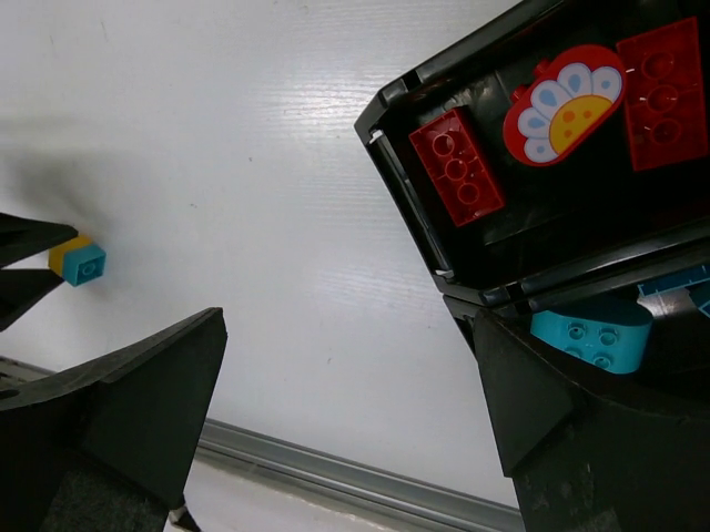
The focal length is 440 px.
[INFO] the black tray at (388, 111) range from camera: 8.4 in
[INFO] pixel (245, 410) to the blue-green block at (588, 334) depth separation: 7.9 in
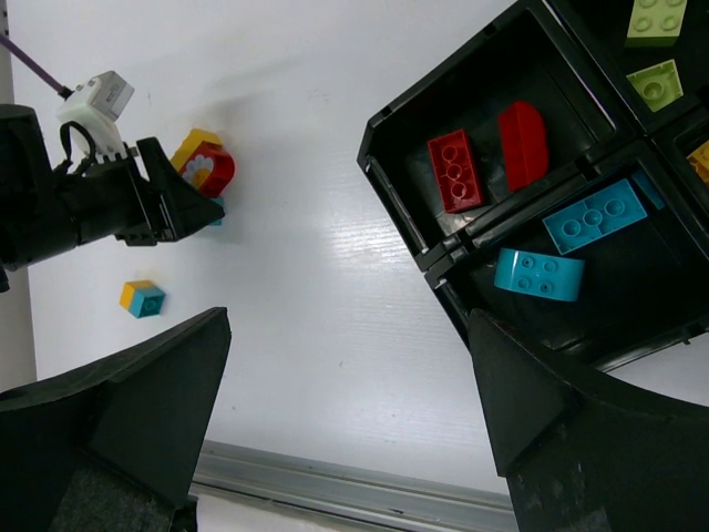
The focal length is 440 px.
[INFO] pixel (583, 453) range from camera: 2.8 in
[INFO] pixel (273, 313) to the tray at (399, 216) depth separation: 4.1 in
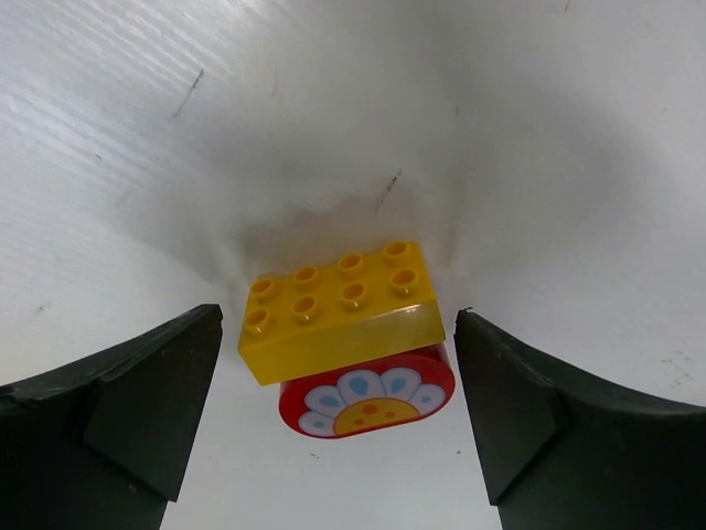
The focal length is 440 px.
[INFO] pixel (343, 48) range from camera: 4.6 in
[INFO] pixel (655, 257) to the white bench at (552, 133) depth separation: 1.2 in
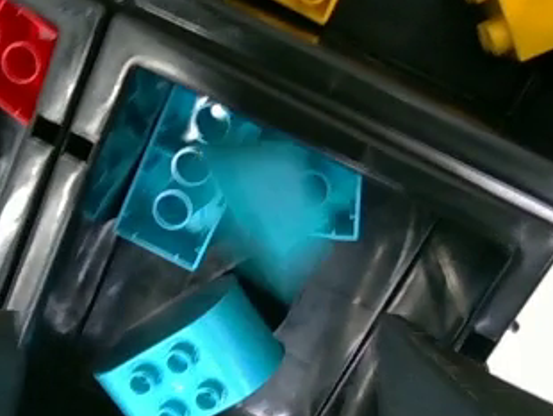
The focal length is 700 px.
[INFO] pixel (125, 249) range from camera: 10.0 in
